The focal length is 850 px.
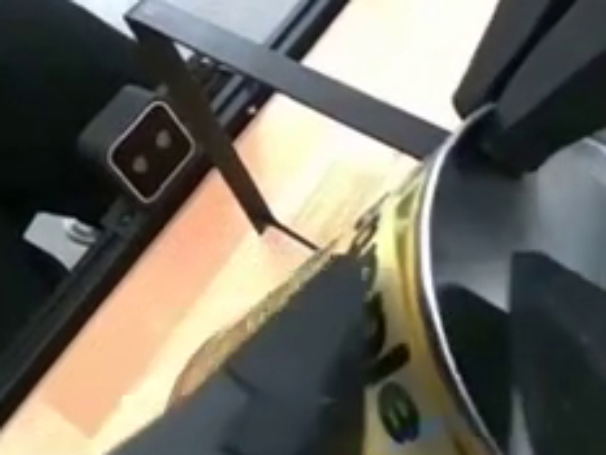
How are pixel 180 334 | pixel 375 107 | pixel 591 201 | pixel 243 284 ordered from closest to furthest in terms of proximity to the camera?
pixel 591 201 < pixel 375 107 < pixel 243 284 < pixel 180 334

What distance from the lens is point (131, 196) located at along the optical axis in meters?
0.44

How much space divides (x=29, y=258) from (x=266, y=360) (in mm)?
718

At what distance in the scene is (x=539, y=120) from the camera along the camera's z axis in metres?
0.11

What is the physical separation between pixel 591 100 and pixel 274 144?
364mm

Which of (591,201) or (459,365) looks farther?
(591,201)

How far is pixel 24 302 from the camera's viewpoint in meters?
0.72

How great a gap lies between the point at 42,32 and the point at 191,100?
1.740 ft

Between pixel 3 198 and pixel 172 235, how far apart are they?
1.293ft

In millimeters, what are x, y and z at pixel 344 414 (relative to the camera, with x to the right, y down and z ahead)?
(4, 16, 75)

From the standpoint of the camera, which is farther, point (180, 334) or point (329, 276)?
point (180, 334)

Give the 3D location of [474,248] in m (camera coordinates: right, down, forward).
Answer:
(0.022, 0.003, 0.106)

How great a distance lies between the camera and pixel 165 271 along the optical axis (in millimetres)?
445

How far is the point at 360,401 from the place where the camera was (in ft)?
0.28

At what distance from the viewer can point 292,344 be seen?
0.255 ft

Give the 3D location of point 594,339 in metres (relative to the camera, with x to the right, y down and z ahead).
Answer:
(0.028, 0.011, 0.079)

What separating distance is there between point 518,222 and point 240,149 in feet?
1.21

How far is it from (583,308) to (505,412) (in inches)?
0.70

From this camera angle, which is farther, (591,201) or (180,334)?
(180,334)

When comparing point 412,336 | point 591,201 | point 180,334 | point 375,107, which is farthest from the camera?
point 180,334

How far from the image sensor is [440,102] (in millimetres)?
438

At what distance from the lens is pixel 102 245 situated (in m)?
0.46

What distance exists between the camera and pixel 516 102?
110 mm
